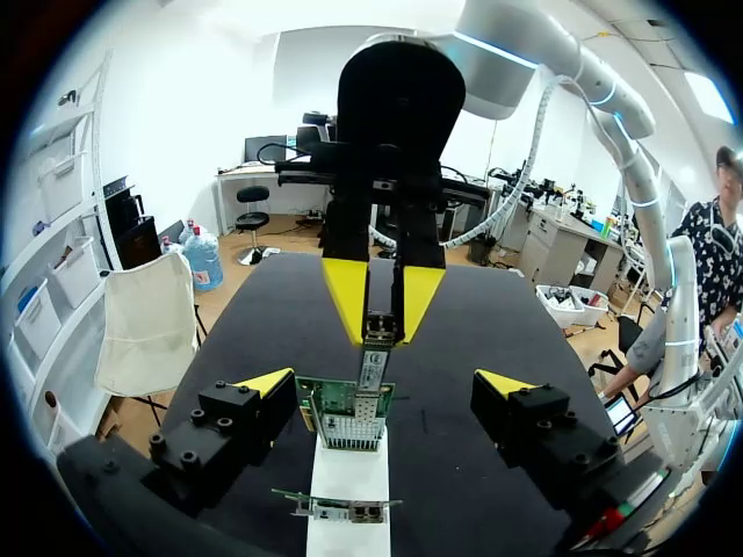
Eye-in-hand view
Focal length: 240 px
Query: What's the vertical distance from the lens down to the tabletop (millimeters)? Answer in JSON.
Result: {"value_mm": 282}
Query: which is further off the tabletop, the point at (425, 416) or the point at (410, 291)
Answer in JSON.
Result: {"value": "point at (410, 291)"}
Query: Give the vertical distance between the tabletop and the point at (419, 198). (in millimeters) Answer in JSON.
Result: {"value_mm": 246}
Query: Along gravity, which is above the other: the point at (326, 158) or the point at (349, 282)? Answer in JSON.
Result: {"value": "point at (326, 158)"}
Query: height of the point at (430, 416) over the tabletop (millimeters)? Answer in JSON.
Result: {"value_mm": 0}
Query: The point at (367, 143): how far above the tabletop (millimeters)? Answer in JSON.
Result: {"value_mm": 280}
